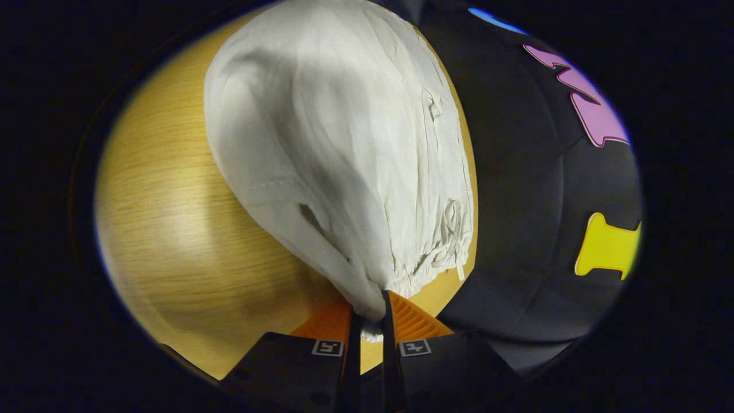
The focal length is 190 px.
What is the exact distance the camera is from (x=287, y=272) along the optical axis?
0.095m

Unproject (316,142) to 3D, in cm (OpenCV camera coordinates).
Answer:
(-3.1, -4.6, 10.0)

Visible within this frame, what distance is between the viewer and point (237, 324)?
0.222 feet

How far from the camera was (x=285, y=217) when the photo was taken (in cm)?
8.7

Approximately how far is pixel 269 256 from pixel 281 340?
0.173ft

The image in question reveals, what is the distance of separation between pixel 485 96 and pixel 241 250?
0.552m

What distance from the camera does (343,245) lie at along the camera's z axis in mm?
110

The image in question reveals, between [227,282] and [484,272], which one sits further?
[484,272]

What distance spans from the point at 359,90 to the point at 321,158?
8.1 cm

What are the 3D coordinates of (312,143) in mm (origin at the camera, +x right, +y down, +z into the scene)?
(-33, -45, 98)

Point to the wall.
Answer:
(533, 218)

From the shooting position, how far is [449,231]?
0.217 meters

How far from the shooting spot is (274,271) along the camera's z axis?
9.0 centimetres

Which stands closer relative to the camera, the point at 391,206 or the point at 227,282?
the point at 227,282

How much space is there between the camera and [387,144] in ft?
0.475

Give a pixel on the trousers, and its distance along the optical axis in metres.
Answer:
[344,148], 0.114 metres

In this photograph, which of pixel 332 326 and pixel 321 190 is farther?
pixel 321 190

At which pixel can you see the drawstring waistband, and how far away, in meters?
(442,246), 0.203 meters

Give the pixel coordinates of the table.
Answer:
[171, 230]

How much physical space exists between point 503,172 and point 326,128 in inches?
16.64

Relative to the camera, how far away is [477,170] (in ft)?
1.329
